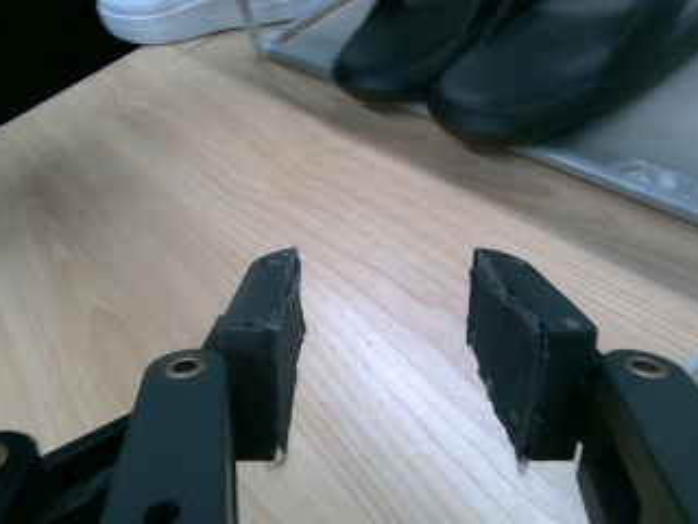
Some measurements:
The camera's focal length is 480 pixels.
Compare the depth of the spot at (x=149, y=350) and the spot at (x=280, y=46). Which is farther?
Answer: the spot at (x=280, y=46)
Tell me how far into the scene the spot at (x=234, y=339) sits, measured from the camera. (Unit: centimeters)
Answer: 7.2 centimetres
For this image, determine the depth of the spot at (x=273, y=306). (Unit: centimeters)
Answer: 7.8 centimetres
The spot at (x=398, y=143) is how far from the camera, in centimeters?
Answer: 31.2 centimetres
camera to the spot at (x=662, y=217) distance pls
(Unit: centimeters)
Answer: 23.1 centimetres
How far off is the spot at (x=70, y=243) from whoever took this picture, in centimeters?
Answer: 32.2 centimetres
